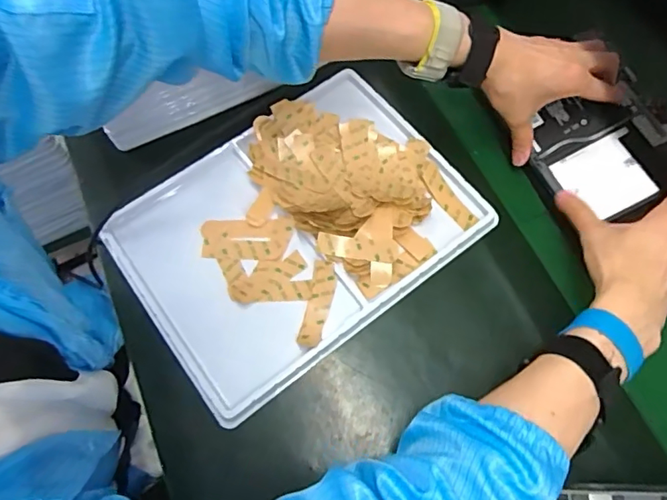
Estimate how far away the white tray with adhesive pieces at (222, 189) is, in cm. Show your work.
Edges: (161, 335), (420, 133)
Actual size ≈ 32.2 cm
Size in the image = sqrt((420 - 161)^2 + (335 - 133)^2) = 328 px
Focal length ≈ 510 px
Depth = focal length * actual size / size in the image = 510 * 32.2 / 328 = 50.1 cm
